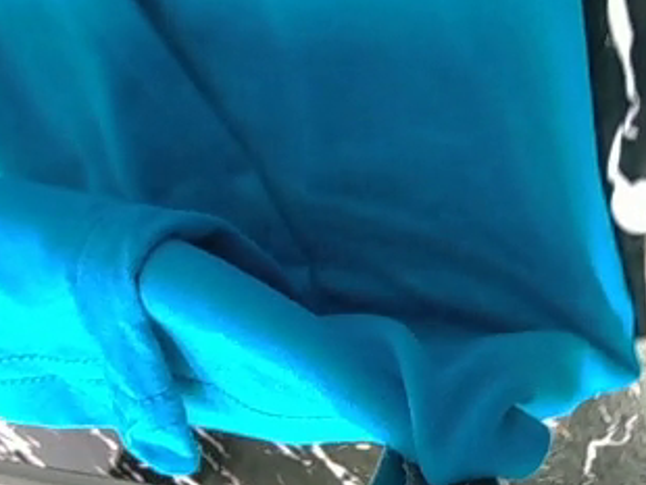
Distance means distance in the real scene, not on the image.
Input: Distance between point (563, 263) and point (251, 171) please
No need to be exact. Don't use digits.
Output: eight centimetres
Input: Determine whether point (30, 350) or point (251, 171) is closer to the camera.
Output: point (30, 350)
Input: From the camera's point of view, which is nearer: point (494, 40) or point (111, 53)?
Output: point (494, 40)
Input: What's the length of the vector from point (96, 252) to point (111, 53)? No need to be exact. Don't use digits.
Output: seven centimetres
